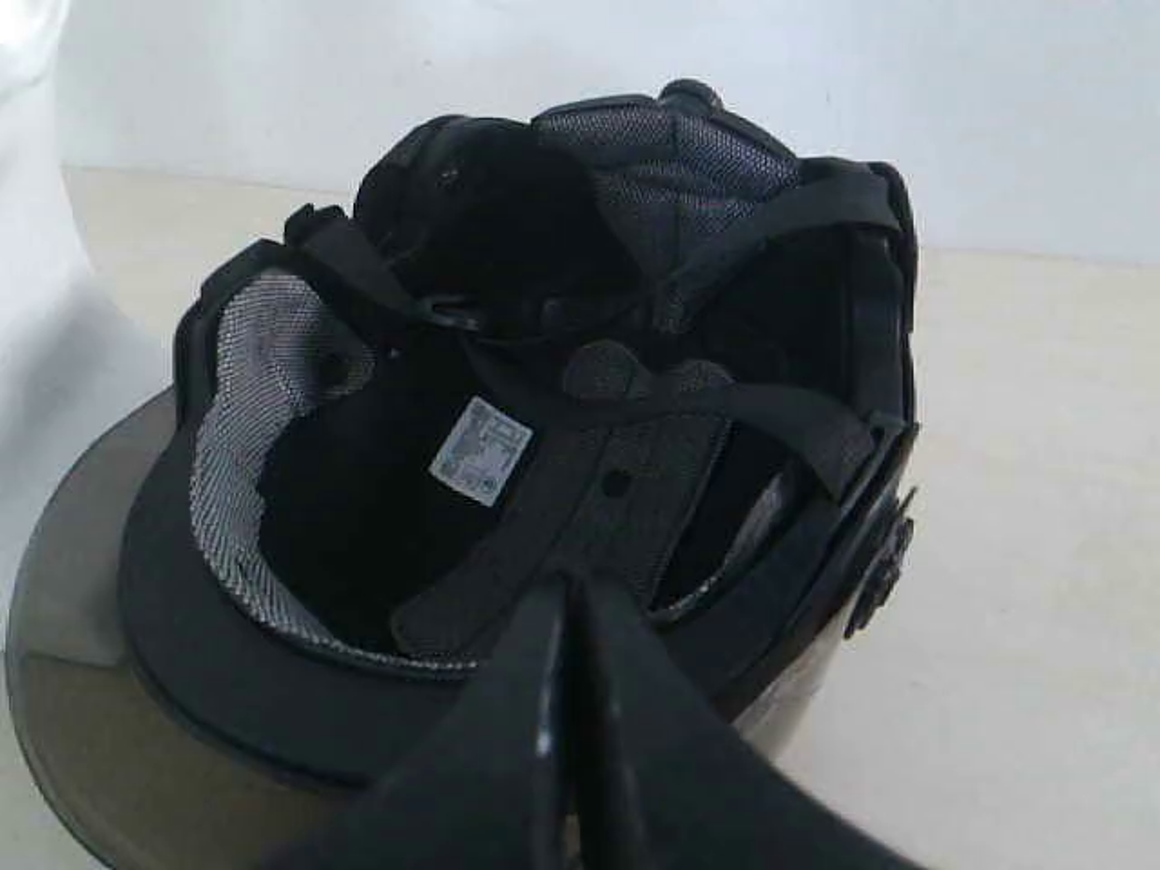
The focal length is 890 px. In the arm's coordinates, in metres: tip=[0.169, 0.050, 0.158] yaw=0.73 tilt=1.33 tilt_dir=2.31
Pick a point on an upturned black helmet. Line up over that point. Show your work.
Upturned black helmet: at (492, 454)
Going straight down, the gripper lands: below the image
Error right in the image: about -0.035 m
Error up in the image: about 0.219 m
Image right, in the arm's axes = (cos(yaw), sin(yaw)) = (cos(0.73), sin(0.73)) = (0.745, 0.667)
Image up, in the arm's axes = (-sin(yaw), cos(yaw)) = (-0.667, 0.745)
Move = error right * image right + error up * image up = -0.035 * (0.745, 0.667) + 0.219 * (-0.667, 0.745) = (-0.172, 0.140) m
Goal = tip + move = (0.169, 0.050) + (-0.172, 0.140) = (-0.003, 0.190) m
Distance to move = sqrt((-0.172)^2 + 0.140^2) = 0.222 m
Already lined up (within 0.02 m)? 0.222 >= 0.02, so no
